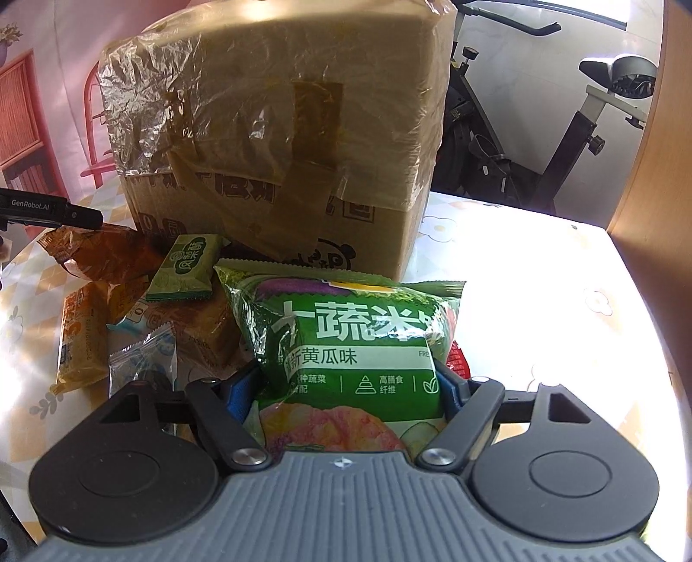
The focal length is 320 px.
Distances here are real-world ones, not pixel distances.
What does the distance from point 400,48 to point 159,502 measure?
0.182 metres

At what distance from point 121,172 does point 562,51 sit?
4.156ft

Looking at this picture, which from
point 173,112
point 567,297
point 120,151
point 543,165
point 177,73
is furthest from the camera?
point 543,165

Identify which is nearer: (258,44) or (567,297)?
(258,44)

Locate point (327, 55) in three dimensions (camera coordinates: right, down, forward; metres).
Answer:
(-0.008, -0.118, 0.135)

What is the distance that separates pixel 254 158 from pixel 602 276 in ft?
1.287

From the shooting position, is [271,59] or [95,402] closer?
[271,59]

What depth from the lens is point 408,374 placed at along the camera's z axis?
9.9 centimetres

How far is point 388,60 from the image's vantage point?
5.08 inches

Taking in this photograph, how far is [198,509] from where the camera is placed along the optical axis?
0.129ft

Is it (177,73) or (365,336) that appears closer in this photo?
(365,336)

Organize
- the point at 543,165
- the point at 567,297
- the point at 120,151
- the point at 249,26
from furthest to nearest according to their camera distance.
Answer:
1. the point at 543,165
2. the point at 567,297
3. the point at 120,151
4. the point at 249,26

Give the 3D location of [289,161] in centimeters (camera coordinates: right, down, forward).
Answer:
(-3.3, -7.5, 18.4)

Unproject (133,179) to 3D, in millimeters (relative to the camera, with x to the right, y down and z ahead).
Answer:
(-200, -101, 249)

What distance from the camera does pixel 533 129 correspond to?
3.129 ft

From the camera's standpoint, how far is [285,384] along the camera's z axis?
0.100m

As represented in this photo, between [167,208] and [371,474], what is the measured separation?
0.933 feet

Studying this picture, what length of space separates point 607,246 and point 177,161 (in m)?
0.536

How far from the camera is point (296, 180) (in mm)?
190

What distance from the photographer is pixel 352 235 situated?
208 millimetres

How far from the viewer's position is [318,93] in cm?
15.2

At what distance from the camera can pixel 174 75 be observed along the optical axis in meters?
0.166

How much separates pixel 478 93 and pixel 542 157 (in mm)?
399
